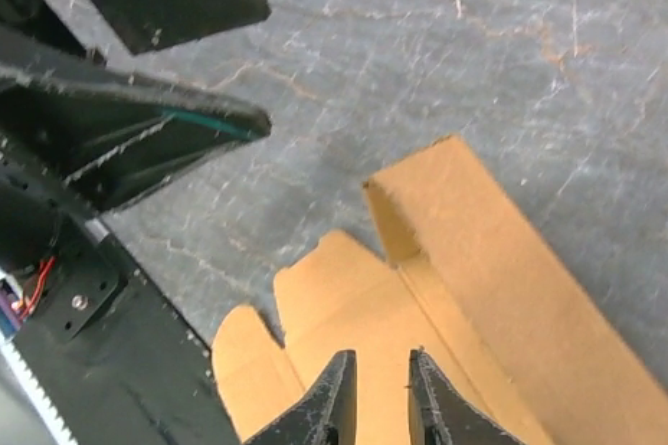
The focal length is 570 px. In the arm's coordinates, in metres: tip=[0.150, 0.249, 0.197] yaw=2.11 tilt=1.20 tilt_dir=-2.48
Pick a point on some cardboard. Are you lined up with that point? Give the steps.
Cardboard: at (470, 288)
Where the gripper would land if lowered straight down: (487, 420)
Offset right in the image ≈ 0.012 m (measured parallel to the ground, though from here the point appears left of the landing spot)
Offset up in the image ≈ 0.047 m
Image right, in the arm's axes = (cos(yaw), sin(yaw)) = (cos(2.11), sin(2.11)) = (-0.513, 0.858)
Image up, in the arm's axes = (-sin(yaw), cos(yaw)) = (-0.858, -0.513)
Move = offset right × image right + offset up × image up = 0.012 × (-0.513, 0.858) + 0.047 × (-0.858, -0.513) = (-0.046, -0.014) m
Goal = tip + move = (0.150, 0.249) + (-0.046, -0.014) = (0.104, 0.235) m
Length of the move = √((-0.046)² + (-0.014)²) = 0.048 m
Lined up (within 0.02 m)? 0.048 ≥ 0.02, so no
